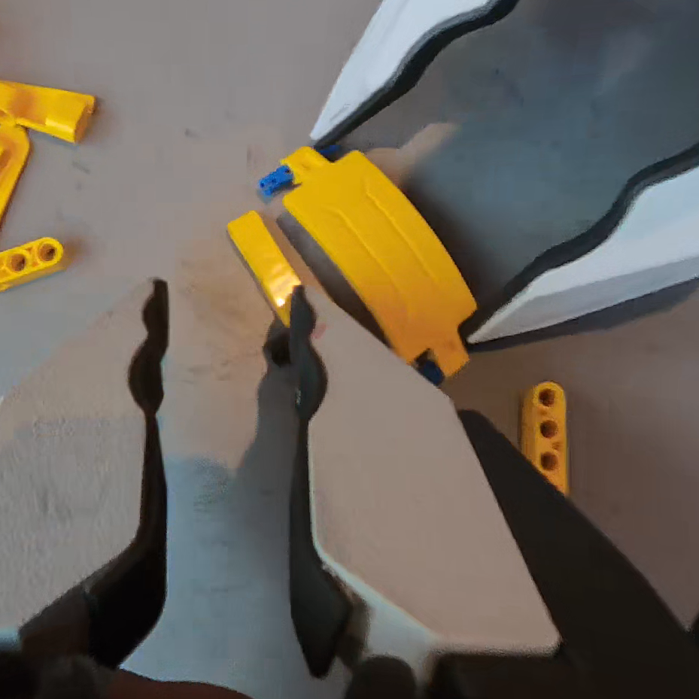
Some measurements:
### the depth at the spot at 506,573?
2.9 in

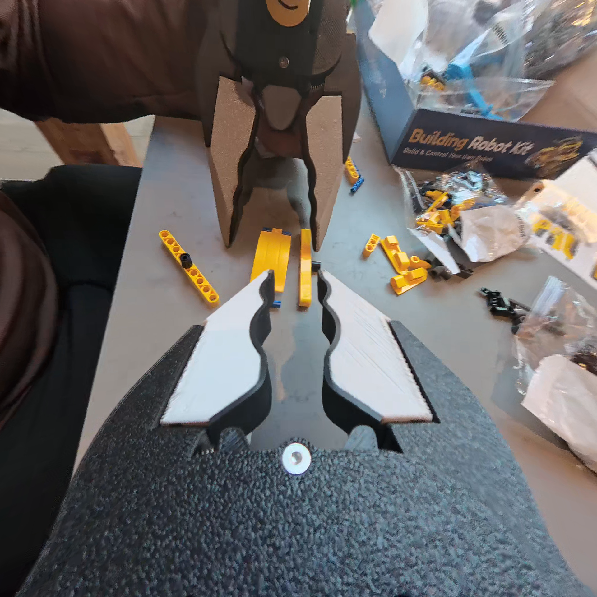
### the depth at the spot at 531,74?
12.8 in

